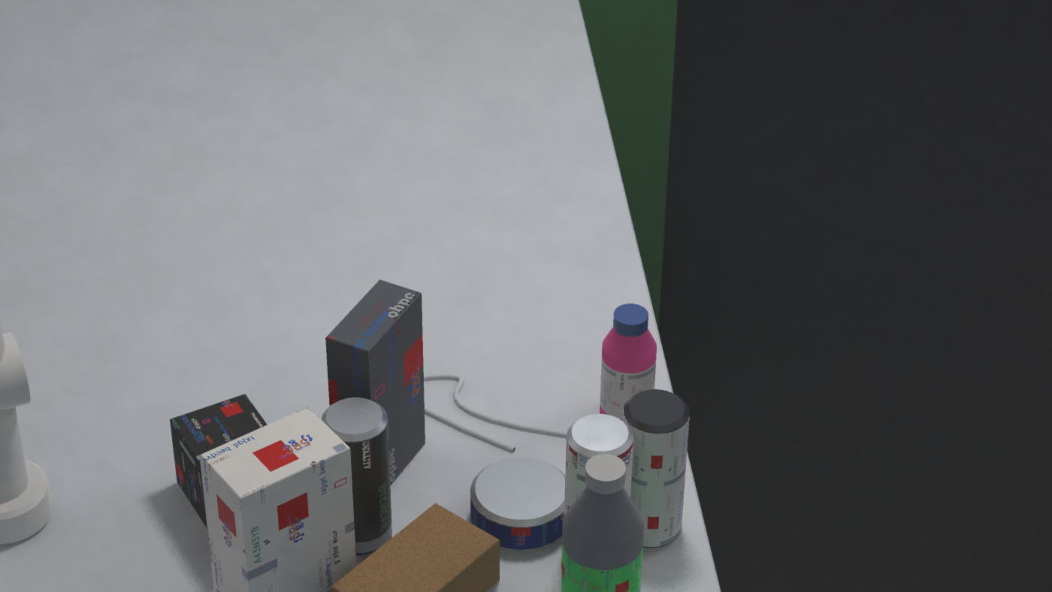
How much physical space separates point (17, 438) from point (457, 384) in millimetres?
404

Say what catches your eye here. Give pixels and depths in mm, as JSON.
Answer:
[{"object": "can", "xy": [658, 462], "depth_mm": 1790}]

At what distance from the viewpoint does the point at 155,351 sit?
6.731ft

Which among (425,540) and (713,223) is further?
(713,223)

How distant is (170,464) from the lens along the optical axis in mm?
1929

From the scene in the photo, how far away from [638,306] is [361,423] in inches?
11.40

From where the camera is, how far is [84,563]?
72.14 inches

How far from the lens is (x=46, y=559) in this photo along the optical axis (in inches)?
72.29

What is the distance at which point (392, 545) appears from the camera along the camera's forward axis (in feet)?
5.858

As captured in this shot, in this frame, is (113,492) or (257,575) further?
(113,492)

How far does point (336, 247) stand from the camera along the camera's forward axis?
2.182 meters

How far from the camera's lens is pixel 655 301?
10.499ft

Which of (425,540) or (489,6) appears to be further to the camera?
(489,6)

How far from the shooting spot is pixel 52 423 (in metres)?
1.971

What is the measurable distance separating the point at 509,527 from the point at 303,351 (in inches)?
12.85

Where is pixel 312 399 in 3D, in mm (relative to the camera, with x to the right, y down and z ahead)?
(-191, 93, 2000)

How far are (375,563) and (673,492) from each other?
9.84 inches

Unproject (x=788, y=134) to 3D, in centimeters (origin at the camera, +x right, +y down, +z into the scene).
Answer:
(45.4, -28.0, 385.8)
